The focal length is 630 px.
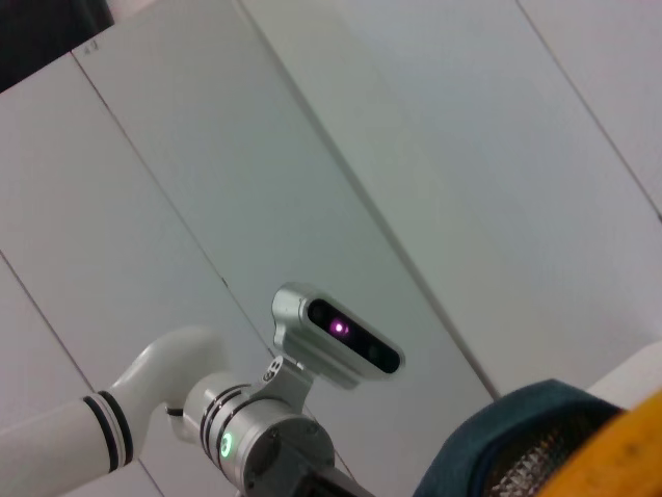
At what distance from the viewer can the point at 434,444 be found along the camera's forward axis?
133.0 centimetres

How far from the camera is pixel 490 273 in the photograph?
1010mm

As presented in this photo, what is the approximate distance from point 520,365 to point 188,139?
0.787 metres

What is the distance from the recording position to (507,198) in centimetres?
83.1

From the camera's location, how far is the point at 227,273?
1.307 m

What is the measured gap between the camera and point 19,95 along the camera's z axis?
51.62 inches

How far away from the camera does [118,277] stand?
51.44 inches

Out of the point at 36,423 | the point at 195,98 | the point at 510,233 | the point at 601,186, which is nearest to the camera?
the point at 36,423

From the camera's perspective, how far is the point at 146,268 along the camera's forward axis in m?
1.307

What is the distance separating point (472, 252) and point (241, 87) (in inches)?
23.63

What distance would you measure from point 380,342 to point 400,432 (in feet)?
3.209

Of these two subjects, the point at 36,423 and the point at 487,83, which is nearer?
the point at 36,423

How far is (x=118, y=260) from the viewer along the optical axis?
130.6 centimetres

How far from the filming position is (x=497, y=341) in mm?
1152

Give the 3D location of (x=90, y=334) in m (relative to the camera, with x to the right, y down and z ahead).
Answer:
(-0.492, 0.176, 1.306)

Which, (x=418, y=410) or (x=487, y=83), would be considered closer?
(x=487, y=83)

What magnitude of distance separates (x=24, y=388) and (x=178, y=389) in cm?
100.7

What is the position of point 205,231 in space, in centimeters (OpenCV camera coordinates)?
(-26.0, -3.6, 130.6)

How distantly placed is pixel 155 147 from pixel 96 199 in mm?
161

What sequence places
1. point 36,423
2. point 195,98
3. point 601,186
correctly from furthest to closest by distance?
point 195,98
point 601,186
point 36,423

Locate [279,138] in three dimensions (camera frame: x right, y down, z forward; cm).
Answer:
(-10.7, -22.6, 129.7)

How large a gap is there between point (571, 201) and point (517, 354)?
466 millimetres

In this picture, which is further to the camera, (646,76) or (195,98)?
(195,98)
